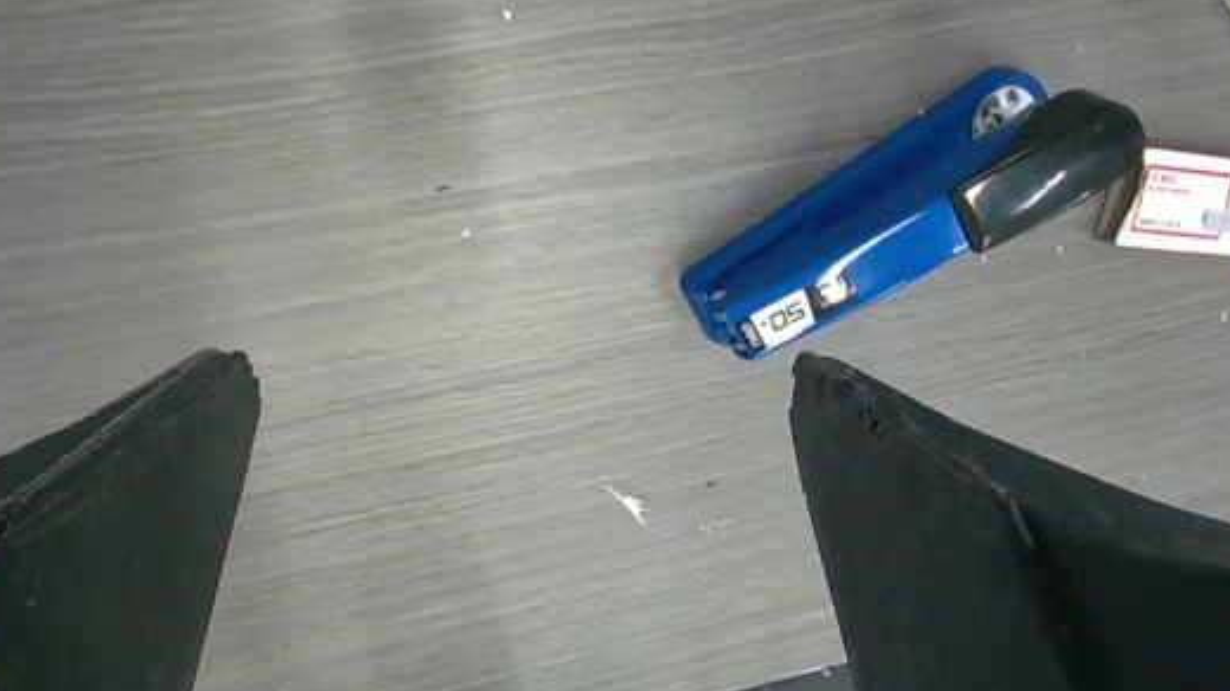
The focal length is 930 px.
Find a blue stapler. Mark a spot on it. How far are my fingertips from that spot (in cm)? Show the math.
Where the fingertips would meet: at (518, 365), depth: about 14.9 cm
Blue stapler: at (1001, 157), depth: about 29.3 cm
Forward = object depth - fingertip depth = 29.3 - 14.9 = 14.4 cm
Right of the fingertips: about 15.0 cm
Down from the fingertips: about -4.8 cm
Straight-line distance = sqrt(forward^2 + right^2 + down^2) = sqrt(14.4^2 + 15.0^2 + (-4.8)^2) = 21.3 cm
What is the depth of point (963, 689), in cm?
9.0
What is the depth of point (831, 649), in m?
0.40
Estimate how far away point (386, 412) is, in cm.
32.6
